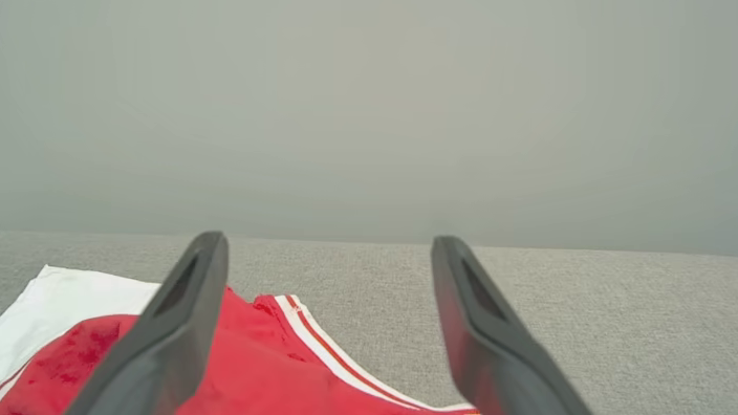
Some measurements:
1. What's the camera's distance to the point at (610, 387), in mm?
306 millimeters.
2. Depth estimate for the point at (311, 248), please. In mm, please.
459 millimeters.
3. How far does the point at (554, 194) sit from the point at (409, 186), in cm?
17.4 centimeters.
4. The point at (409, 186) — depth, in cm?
66.6 centimeters.
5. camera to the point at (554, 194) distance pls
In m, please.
0.654 meters.
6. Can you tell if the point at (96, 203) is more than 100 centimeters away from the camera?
No.
